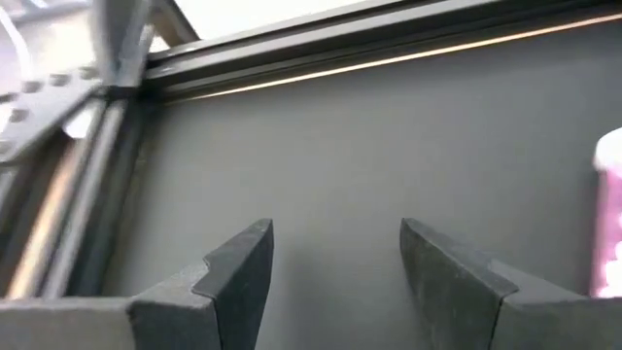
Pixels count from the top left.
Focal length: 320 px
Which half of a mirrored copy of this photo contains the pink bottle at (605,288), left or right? left
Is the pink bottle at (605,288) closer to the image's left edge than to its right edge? no
